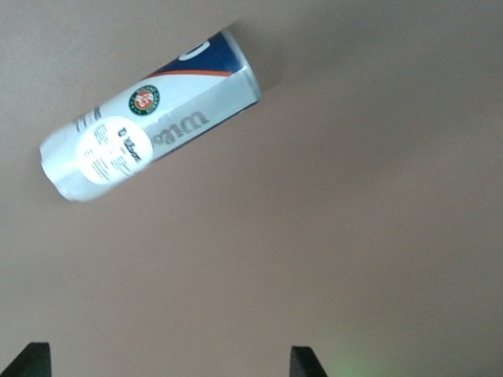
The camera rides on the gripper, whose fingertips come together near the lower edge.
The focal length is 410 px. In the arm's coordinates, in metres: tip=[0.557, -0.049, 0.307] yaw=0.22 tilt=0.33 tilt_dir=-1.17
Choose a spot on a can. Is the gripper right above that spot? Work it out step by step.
Can: pixel (209, 85)
Going straight down, the gripper lands at: (169, 159)
Gap right in the image: about 0.038 m
Gap up in the image: about 0.086 m
Image right, in the arm's axes = (cos(yaw), sin(yaw)) = (cos(0.22), sin(0.22)) = (0.976, 0.218)
Image up, in the arm's axes = (-sin(yaw), cos(yaw)) = (-0.218, 0.976)
Move = gap right * image right + gap up * image up = 0.038 * (0.976, 0.218) + 0.086 * (-0.218, 0.976) = (0.018, 0.092) m
Target = tip + move = (0.557, -0.049) + (0.018, 0.092) = (0.575, 0.043) m
Length of the move = sqrt(0.018^2 + 0.092^2) = 0.094 m
Lined up (within 0.02 m)? 0.094 >= 0.02, so no
